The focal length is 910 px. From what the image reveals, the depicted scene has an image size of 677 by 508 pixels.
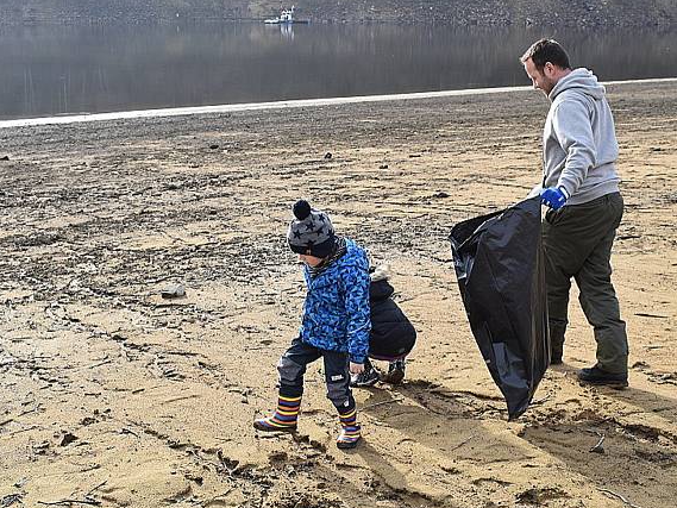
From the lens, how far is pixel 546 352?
4.51 meters

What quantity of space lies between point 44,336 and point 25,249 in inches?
91.7

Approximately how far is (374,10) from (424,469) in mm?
76433

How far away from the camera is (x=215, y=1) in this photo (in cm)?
7854

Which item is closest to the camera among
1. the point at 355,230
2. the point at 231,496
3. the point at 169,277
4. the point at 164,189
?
the point at 231,496

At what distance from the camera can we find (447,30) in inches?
2613

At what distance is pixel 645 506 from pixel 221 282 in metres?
3.80

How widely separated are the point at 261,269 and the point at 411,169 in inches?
184

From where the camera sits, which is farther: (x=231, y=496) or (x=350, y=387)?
(x=350, y=387)

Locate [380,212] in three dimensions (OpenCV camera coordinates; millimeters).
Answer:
(410, -410, 8936)

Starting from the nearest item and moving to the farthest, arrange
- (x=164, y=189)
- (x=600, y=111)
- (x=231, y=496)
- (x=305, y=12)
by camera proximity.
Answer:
(x=231, y=496), (x=600, y=111), (x=164, y=189), (x=305, y=12)

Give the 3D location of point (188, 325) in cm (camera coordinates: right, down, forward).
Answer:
(-97, 46, 587)

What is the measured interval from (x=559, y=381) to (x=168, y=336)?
2.40m

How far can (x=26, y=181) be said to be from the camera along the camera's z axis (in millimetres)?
11190

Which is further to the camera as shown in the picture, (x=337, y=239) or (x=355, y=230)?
(x=355, y=230)

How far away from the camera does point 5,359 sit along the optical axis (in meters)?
5.33

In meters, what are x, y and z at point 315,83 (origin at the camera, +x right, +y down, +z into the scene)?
(-0.75, -5.63, 30.01)

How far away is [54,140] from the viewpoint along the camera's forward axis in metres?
15.8

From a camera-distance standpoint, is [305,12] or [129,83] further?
[305,12]

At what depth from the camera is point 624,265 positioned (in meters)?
6.89

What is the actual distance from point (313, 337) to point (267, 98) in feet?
73.0

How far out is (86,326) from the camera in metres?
5.87

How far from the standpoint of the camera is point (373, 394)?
15.9ft
